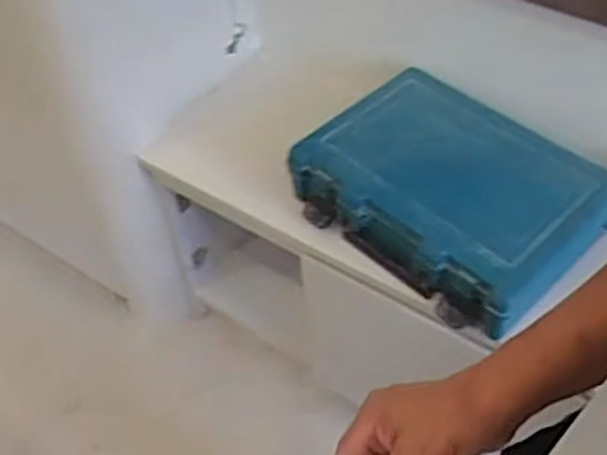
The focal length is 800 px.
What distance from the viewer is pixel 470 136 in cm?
121.9

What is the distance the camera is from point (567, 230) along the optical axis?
107.9 cm

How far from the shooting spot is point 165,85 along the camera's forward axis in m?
1.38

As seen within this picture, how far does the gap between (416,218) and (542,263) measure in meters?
0.18

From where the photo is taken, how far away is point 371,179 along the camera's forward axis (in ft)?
3.78

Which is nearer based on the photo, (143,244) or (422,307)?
(422,307)

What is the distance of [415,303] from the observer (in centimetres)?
115.6

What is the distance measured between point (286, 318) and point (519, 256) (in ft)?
2.18

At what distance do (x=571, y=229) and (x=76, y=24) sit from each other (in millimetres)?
805

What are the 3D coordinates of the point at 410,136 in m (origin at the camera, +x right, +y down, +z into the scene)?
(0.164, -0.140, 1.213)

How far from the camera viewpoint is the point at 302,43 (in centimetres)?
136.6

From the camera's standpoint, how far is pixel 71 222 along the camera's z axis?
62.90 inches

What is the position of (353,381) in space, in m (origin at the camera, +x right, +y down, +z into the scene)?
(0.080, 0.244, 1.265)

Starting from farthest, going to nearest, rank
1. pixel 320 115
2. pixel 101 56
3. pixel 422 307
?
1. pixel 320 115
2. pixel 101 56
3. pixel 422 307

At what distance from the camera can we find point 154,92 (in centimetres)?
138.8

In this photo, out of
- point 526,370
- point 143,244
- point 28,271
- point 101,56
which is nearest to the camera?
point 526,370

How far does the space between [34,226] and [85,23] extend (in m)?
0.59

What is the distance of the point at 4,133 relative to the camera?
4.910 feet

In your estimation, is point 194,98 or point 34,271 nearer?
point 194,98

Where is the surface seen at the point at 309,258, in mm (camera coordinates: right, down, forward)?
(9, 48, 1224)

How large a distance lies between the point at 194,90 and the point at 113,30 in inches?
7.41

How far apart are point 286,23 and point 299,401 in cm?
72.2
